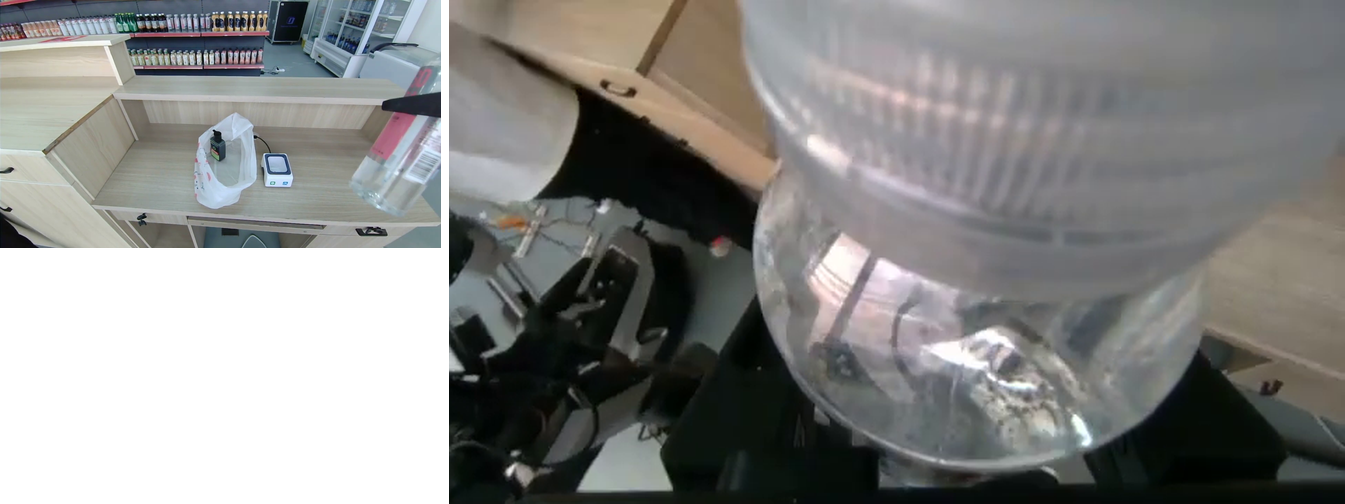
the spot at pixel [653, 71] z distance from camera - 65.5 centimeters
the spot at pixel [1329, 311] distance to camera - 43.8 centimeters
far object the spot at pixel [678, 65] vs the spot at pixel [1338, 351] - the spot at pixel [678, 65]
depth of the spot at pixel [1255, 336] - 45.7 centimeters
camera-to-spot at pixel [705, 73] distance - 72.0 centimeters
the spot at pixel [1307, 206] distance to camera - 46.9 centimeters
